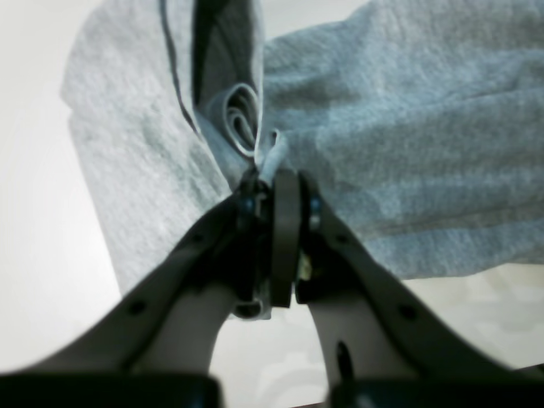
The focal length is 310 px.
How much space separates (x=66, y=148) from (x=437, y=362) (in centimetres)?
23.6

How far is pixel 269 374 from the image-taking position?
9.06 inches

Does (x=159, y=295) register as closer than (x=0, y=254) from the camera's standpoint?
Yes

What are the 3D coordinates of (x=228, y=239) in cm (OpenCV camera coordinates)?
(-1.3, 1.0, 9.0)

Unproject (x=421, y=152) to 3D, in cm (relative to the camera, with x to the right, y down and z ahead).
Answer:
(8.2, -2.8, 16.7)

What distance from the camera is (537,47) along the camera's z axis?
17.3cm

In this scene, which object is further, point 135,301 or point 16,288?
point 16,288

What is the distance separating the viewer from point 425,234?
0.584 ft

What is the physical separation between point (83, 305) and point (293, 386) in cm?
16.7

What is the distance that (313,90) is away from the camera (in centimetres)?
17.3

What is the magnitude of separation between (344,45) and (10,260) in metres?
0.269

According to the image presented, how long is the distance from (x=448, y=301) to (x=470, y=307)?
16 mm

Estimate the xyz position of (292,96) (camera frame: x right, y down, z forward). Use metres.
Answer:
(0.012, -0.060, 0.173)

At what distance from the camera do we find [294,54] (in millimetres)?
176

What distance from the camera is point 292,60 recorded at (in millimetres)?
175

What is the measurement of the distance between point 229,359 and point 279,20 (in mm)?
236

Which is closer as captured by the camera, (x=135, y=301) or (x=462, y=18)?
(x=135, y=301)

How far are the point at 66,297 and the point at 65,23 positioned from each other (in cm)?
18.5

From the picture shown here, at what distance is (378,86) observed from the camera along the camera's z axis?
0.565ft

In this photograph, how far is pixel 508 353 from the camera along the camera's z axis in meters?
0.216

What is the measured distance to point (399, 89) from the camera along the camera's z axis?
17.2 centimetres
